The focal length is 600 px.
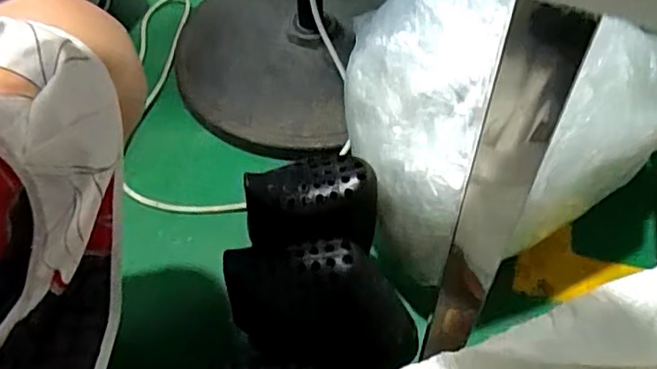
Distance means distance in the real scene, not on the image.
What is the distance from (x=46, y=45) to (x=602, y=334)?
33.5cm

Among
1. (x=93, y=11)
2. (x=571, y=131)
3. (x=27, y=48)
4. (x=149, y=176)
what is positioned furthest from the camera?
(x=149, y=176)

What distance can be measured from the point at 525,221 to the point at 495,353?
0.316m

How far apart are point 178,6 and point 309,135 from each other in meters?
0.359

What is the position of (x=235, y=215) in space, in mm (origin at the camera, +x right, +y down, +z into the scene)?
(-114, 38, 735)

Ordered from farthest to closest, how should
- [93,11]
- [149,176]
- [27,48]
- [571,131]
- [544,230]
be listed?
[149,176] → [544,230] → [571,131] → [93,11] → [27,48]

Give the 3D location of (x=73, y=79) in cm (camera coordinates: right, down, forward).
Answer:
(-15.5, -6.5, 36.1)

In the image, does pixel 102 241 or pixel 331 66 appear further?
pixel 331 66

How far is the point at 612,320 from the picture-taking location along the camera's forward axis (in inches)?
10.06

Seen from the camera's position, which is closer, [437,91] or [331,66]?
[437,91]

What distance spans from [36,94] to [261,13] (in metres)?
0.559

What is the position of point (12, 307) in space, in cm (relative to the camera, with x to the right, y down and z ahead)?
(-19.6, 7.6, 37.6)

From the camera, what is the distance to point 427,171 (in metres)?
0.512

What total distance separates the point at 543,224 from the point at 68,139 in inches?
17.06

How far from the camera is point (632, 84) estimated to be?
0.555 metres

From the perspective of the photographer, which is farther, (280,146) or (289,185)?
(280,146)

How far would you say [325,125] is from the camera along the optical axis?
2.503ft

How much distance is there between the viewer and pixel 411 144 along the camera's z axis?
21.56 inches

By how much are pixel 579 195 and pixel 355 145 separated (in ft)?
0.723

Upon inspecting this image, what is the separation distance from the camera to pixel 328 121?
2.503 ft

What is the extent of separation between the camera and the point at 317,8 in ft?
2.597

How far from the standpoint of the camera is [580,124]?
20.88 inches

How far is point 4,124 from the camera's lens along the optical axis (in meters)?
0.355
